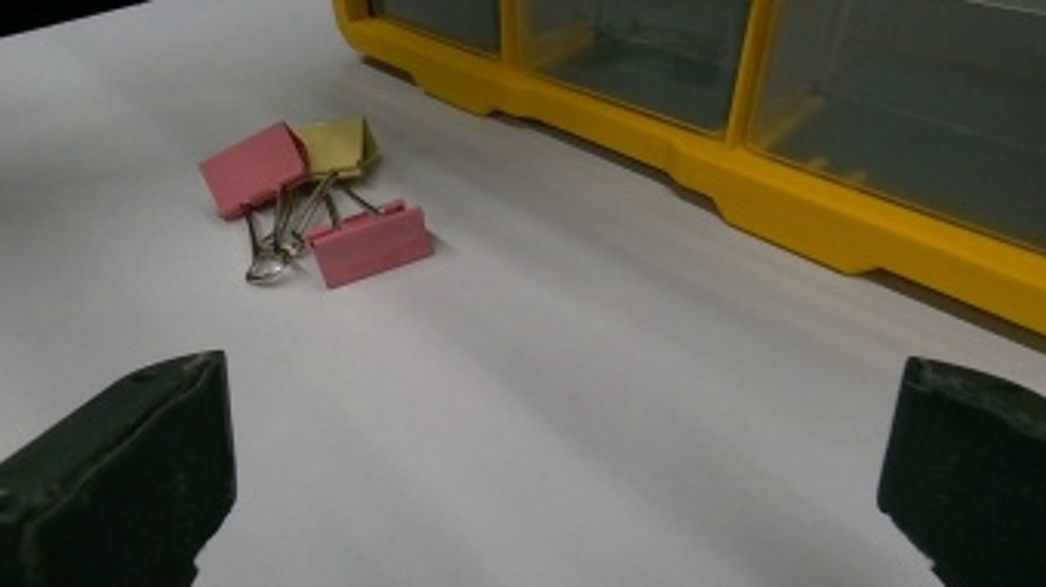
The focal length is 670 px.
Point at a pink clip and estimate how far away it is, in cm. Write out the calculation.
Location: (376, 241)
Edge pixels: (318, 259), (423, 224)
Size in pixels = √((423 − 318)² + (259 − 224)²) = 111 px
Actual size ≈ 4.1 cm
Depth = focal length × actual size / size in pixels = 670 × 4.1 / 111 = 24.7 cm
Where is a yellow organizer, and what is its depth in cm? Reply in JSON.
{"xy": [884, 96], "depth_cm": 20.8}
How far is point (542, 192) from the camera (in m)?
0.286
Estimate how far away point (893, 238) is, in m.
0.214
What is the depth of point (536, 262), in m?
0.251
